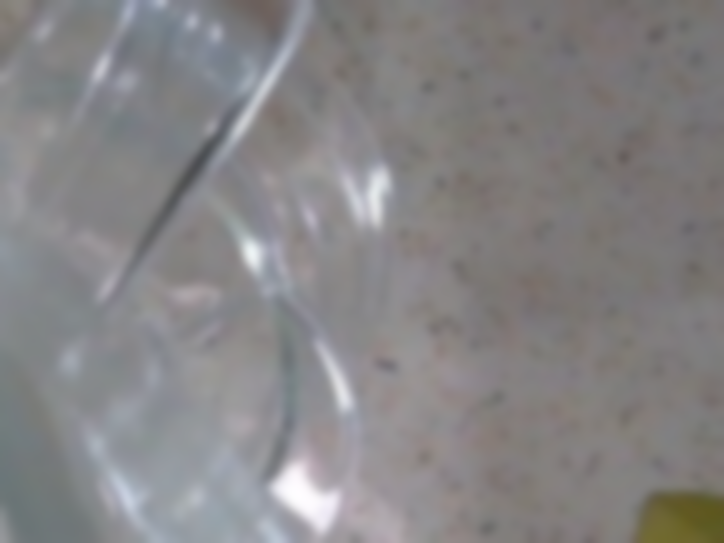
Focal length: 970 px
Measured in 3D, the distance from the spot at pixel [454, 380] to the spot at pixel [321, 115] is 0.071 m.
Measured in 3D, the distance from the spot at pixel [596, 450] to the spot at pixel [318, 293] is 0.076 m.
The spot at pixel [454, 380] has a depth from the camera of 0.238 m.
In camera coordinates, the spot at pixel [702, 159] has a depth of 0.223 m.
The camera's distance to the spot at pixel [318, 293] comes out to 0.232 m.
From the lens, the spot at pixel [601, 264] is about 0.230 m away.
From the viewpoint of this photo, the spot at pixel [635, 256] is 0.229 m away.
